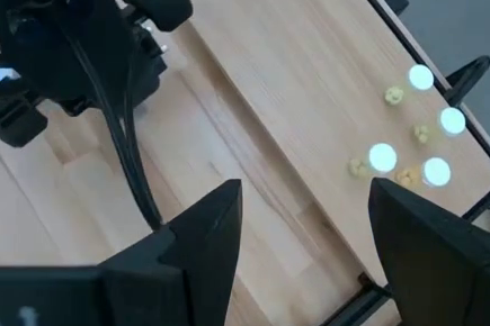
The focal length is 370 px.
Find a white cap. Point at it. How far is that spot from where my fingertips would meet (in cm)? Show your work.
Where the fingertips would meet: at (307, 194), depth: about 10.9 cm
White cap: at (382, 153), depth: about 33.0 cm
Forward = object depth - fingertip depth = 33.0 - 10.9 = 22.1 cm
Right of the fingertips: about 8.9 cm
Down from the fingertips: about 0.1 cm
Total distance = sqrt(forward^2 + right^2 + down^2) = sqrt(22.1^2 + 8.9^2 + 0.1^2) = 23.8 cm
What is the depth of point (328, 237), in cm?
41.1
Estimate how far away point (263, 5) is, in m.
0.41
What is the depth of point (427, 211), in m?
0.08
